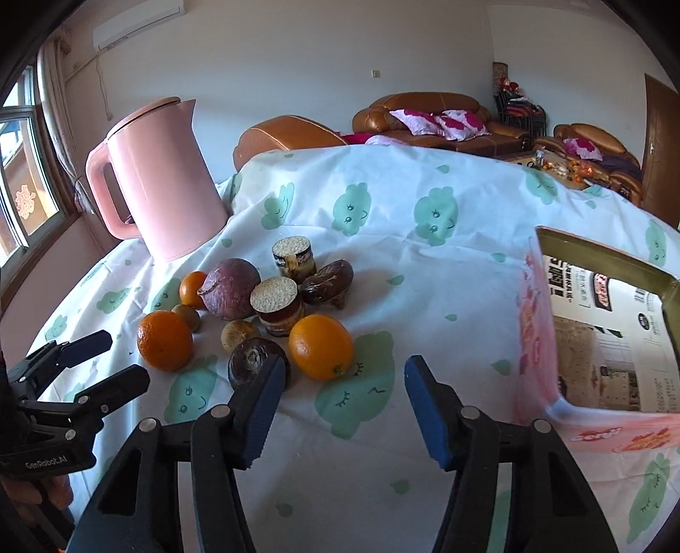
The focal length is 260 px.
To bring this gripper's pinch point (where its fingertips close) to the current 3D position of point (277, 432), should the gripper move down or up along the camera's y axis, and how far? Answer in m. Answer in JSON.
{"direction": "down", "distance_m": 0.041}

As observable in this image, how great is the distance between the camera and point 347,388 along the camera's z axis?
0.144 metres

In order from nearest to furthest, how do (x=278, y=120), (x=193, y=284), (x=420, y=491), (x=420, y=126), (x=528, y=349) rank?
(x=420, y=491) → (x=528, y=349) → (x=193, y=284) → (x=278, y=120) → (x=420, y=126)

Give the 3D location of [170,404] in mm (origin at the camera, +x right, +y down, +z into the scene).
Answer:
(-125, 81, 146)

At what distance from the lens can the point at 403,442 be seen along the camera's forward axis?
11.5cm

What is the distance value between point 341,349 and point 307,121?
130.8 cm

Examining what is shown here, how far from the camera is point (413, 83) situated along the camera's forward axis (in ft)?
7.225

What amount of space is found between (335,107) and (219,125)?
3.658ft

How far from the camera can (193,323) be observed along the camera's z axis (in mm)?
191

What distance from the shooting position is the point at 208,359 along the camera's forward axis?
17.3cm

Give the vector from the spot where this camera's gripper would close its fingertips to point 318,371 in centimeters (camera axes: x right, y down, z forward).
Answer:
(-1.4, 0.6, 0.9)

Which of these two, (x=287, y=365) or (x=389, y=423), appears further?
(x=287, y=365)

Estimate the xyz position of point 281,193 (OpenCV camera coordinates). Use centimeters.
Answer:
(-7.8, -12.5, 30.6)

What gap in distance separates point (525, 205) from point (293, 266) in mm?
229

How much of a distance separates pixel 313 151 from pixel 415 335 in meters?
0.280

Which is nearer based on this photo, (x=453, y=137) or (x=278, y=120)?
(x=278, y=120)

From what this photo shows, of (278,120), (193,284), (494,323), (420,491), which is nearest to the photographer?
(420,491)

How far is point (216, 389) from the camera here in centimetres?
15.3

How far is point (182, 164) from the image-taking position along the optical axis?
26.0 cm

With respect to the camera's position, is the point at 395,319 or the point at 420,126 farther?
the point at 420,126

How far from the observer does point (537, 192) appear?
0.192 metres

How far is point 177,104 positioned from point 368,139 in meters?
1.201

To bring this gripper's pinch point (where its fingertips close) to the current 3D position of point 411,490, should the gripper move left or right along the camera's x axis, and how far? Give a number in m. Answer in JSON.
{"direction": "right", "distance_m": 0.031}

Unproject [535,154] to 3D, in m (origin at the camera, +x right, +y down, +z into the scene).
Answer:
(1.344, -0.968, 1.255)

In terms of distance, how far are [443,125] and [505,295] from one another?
254.7cm

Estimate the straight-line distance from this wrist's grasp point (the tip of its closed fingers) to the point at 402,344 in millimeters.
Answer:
47

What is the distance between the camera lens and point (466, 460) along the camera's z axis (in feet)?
0.174
